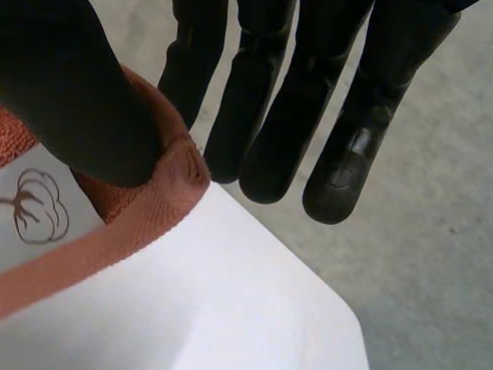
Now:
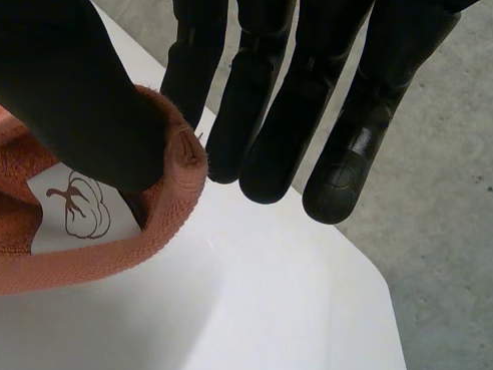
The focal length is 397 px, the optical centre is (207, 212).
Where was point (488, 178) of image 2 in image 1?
[449, 221]
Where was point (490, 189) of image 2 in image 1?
[452, 230]
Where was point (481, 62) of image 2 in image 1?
[438, 113]
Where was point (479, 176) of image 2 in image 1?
[441, 219]
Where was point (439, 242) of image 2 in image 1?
[407, 280]
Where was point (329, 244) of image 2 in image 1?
[302, 287]
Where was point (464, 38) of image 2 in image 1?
[422, 91]
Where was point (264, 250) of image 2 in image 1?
[237, 303]
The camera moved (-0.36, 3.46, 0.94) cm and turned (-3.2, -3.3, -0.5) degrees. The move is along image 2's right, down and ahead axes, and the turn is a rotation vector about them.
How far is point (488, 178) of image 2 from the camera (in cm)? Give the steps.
Same point in image 1: (449, 221)
Lens distortion: small
With the camera's turn undone = (449, 221) rotated by (3.2, 3.3, 0.5) degrees = (482, 201)
Parallax in y = 201 - 178 = 23 px
Pixels from centre = 201 - 212 = -11 px
Depth = (focal length * move down - pixels from centre * move ahead) / parallax = (397 * 3.46 - (-11) * 0.94) / 23 = (1373.62 - (-10.34)) / 23 = 1383.96 / 23 = 60.2 cm
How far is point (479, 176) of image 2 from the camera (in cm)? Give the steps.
Same point in image 1: (441, 219)
Lens distortion: small
With the camera's turn undone = (441, 219) rotated by (3.2, 3.3, 0.5) degrees = (473, 199)
Parallax in y = 199 - 176 = 23 px
Pixels from centre = 199 - 212 = -13 px
Depth = (focal length * move down - pixels from centre * move ahead) / parallax = (397 * 3.46 - (-13) * 0.94) / 23 = (1373.62 - (-12.22)) / 23 = 1385.84 / 23 = 60.3 cm
